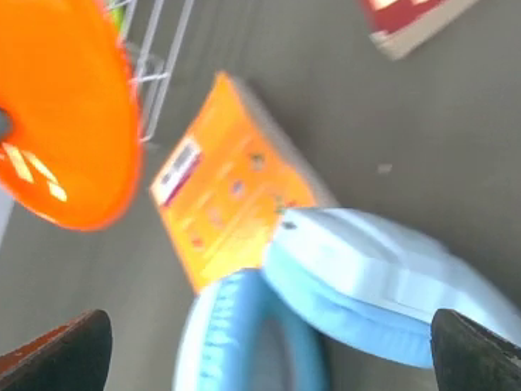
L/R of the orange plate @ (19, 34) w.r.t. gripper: left
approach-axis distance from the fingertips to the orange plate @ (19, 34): 180 millimetres
